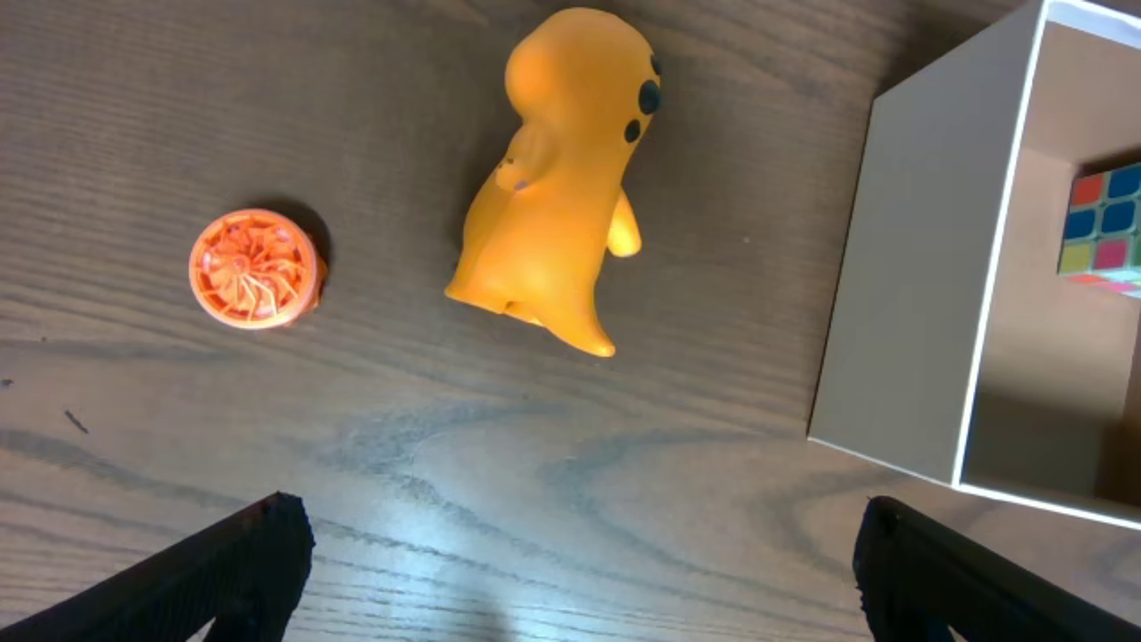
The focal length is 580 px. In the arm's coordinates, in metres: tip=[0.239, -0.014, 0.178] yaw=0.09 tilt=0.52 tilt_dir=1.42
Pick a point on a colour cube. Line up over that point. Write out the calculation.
Colour cube: pixel (1099, 261)
Going straight down, the gripper lands at: (520, 409)
Error right in the image: about 0.295 m
Error up in the image: about 0.078 m
Image right, in the arm's axes = (cos(yaw), sin(yaw)) = (cos(0.09), sin(0.09)) = (0.996, 0.090)
Image up, in the arm's axes = (-sin(yaw), cos(yaw)) = (-0.090, 0.996)
Move = error right * image right + error up * image up = 0.295 * (0.996, 0.090) + 0.078 * (-0.090, 0.996) = (0.287, 0.104) m
Goal = tip + move = (0.239, -0.014) + (0.287, 0.104) = (0.526, 0.090) m
Length of the move = sqrt(0.287^2 + 0.104^2) = 0.305 m
Lined up to begin with (within 0.02 m)? 0.305 >= 0.02, so no
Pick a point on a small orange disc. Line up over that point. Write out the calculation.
Small orange disc: pixel (255, 261)
Going straight down, the gripper lands at: (520, 409)
Error right in the image: about -0.116 m
Error up in the image: about 0.066 m
Image right, in the arm's axes = (cos(yaw), sin(yaw)) = (cos(0.09), sin(0.09)) = (0.996, 0.090)
Image up, in the arm's axes = (-sin(yaw), cos(yaw)) = (-0.090, 0.996)
Move = error right * image right + error up * image up = -0.116 * (0.996, 0.090) + 0.066 * (-0.090, 0.996) = (-0.121, 0.055) m
Goal = tip + move = (0.239, -0.014) + (-0.121, 0.055) = (0.118, 0.041) m
Length of the move = sqrt((-0.121)^2 + 0.055^2) = 0.133 m
Lined up to begin with (within 0.02 m)? 0.133 >= 0.02, so no
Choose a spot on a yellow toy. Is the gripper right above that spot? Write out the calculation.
Yellow toy: pixel (548, 214)
Going straight down, the gripper lands at: (520, 409)
Error right in the image: about 0.006 m
Error up in the image: about 0.081 m
Image right, in the arm's axes = (cos(yaw), sin(yaw)) = (cos(0.09), sin(0.09)) = (0.996, 0.090)
Image up, in the arm's axes = (-sin(yaw), cos(yaw)) = (-0.090, 0.996)
Move = error right * image right + error up * image up = 0.006 * (0.996, 0.090) + 0.081 * (-0.090, 0.996) = (-0.001, 0.081) m
Goal = tip + move = (0.239, -0.014) + (-0.001, 0.081) = (0.238, 0.067) m
Length of the move = sqrt((-0.001)^2 + 0.081^2) = 0.081 m
Lined up (within 0.02 m)? 0.081 >= 0.02, so no
